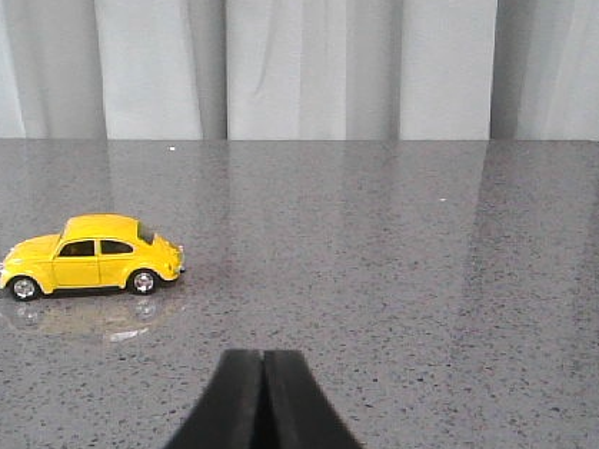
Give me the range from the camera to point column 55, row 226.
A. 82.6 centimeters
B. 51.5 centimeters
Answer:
B.
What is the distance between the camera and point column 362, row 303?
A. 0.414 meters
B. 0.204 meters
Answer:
A.
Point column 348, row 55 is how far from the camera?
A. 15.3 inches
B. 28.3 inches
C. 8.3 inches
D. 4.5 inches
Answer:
B.
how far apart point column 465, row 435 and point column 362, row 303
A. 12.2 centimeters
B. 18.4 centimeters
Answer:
A.
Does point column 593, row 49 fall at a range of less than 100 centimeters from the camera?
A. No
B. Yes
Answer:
B.
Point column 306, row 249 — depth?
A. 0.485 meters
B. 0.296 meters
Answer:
A.
